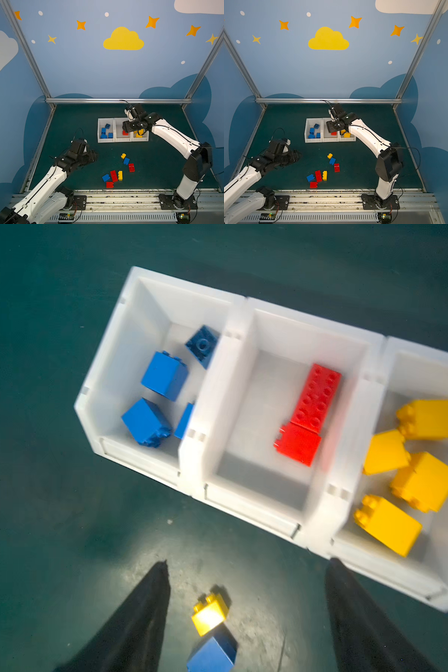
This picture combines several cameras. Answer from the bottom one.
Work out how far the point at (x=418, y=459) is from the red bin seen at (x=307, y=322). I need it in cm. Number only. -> 15.5
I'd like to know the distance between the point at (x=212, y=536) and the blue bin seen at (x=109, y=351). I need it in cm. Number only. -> 20.6
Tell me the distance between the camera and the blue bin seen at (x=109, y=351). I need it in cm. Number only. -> 24.1
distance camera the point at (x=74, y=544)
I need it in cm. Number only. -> 31.6
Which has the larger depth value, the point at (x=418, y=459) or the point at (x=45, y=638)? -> point at (x=45, y=638)
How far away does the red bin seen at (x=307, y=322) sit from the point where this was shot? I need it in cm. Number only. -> 20.6
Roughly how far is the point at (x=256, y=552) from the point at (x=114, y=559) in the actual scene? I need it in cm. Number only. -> 16.3
